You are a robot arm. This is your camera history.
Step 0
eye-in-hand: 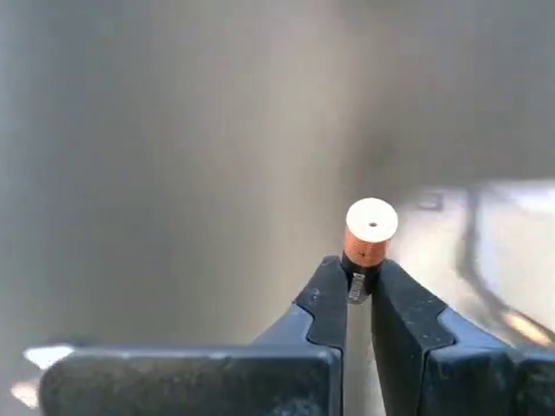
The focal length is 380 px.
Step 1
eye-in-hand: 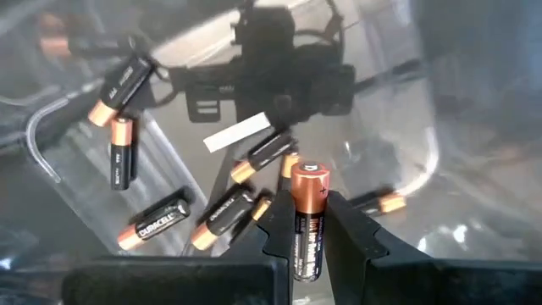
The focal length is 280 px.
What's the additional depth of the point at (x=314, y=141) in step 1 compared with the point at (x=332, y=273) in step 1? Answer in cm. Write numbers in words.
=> Ten centimetres
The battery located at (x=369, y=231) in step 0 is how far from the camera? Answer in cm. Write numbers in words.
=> Eight centimetres
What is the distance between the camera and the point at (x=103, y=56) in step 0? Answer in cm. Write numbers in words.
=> Twenty-seven centimetres
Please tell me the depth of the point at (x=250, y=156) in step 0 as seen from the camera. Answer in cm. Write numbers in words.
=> Twenty-six centimetres
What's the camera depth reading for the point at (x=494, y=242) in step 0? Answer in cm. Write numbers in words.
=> Twenty-three centimetres
